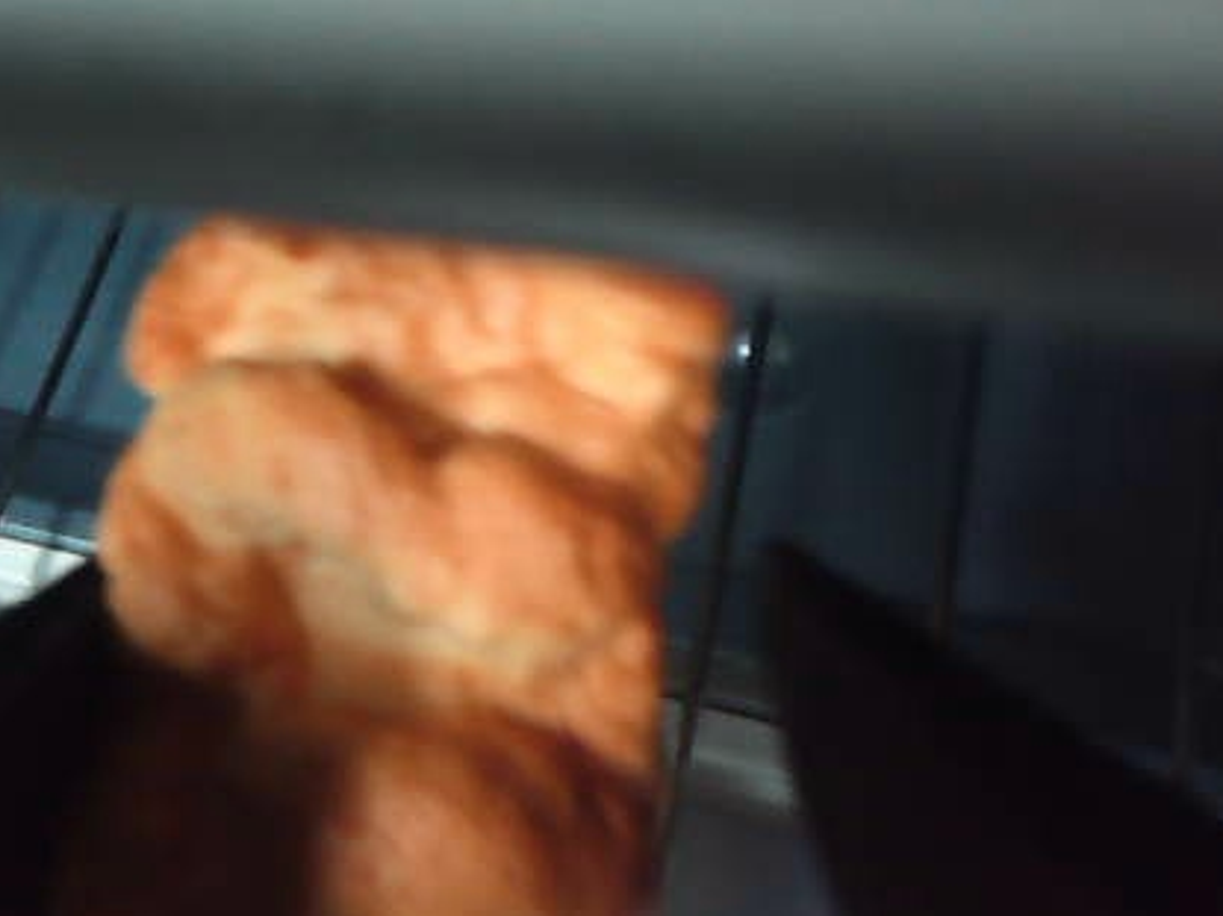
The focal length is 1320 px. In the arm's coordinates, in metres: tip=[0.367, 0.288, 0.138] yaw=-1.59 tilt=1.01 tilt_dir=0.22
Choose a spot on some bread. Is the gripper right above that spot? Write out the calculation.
Bread: at (402, 584)
Where the gripper would land: (449, 588)
Offset right in the picture ≈ 0.004 m
Offset up in the picture ≈ -0.008 m
Picture right, in the arm's axes = (cos(yaw), sin(yaw)) = (cos(-1.59), sin(-1.59)) = (-0.019, -1.000)
Picture up, in the arm's axes = (-sin(yaw), cos(yaw)) = (1.000, -0.019)
Move = offset right · picture right + offset up · picture up = 0.004 · (-0.019, -1.000) + (-0.008) · (1.000, -0.019) = (-0.008, -0.004) m
New position = tip + move = (0.367, 0.288) + (-0.008, -0.004) = (0.359, 0.284) m
Length of the move = √((-0.008)² + (-0.004)²) = 0.009 m
Lined up (within 0.02 m)? 0.009 < 0.02, so yes
